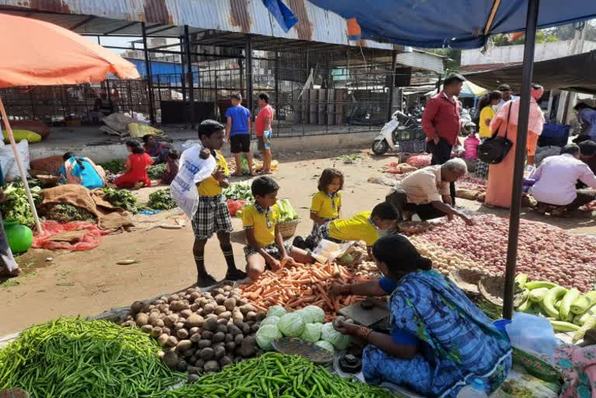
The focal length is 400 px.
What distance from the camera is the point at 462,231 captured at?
16.8ft

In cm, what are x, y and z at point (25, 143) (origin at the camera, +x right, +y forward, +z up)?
(-556, 817, 113)

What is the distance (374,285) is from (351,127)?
1342cm

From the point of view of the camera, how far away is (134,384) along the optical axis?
2.38 meters

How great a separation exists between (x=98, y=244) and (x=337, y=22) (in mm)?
10769

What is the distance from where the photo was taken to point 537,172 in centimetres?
678

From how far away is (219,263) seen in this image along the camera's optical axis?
503cm

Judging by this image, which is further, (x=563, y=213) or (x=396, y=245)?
(x=563, y=213)

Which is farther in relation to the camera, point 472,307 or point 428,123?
point 428,123

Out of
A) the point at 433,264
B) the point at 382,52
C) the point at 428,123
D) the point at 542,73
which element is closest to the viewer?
the point at 433,264

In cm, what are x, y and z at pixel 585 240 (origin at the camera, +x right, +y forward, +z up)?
(357, 496, -52)

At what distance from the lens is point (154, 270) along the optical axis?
15.8 ft

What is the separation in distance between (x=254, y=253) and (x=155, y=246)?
2.10 m

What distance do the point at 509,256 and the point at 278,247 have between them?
2.29m

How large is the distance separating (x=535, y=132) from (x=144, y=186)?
293 inches

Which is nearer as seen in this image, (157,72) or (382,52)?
(382,52)

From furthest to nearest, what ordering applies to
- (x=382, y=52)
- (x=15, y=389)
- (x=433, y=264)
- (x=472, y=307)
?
1. (x=382, y=52)
2. (x=433, y=264)
3. (x=472, y=307)
4. (x=15, y=389)

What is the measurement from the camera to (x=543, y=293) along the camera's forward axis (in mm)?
3494

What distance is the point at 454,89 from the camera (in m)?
6.12

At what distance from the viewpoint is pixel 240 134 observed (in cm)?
907

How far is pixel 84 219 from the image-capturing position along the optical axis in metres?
6.27

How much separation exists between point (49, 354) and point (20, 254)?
3.30 metres

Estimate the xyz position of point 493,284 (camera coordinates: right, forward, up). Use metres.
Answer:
(1.72, 3.53, -0.76)
